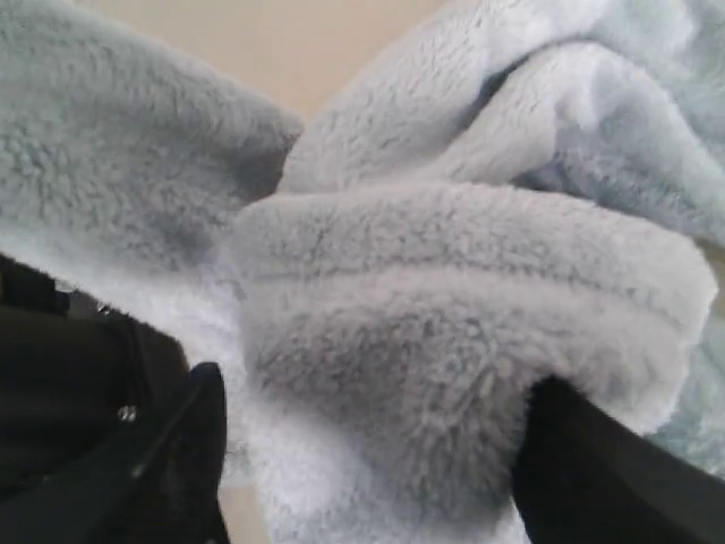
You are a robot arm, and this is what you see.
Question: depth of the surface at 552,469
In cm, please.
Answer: 8.4

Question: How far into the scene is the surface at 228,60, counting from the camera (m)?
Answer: 0.389

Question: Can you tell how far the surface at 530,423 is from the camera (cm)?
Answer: 9.3

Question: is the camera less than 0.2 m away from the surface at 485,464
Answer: Yes.

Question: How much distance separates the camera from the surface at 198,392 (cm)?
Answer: 9.7

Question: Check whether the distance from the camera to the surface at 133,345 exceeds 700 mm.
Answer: No.

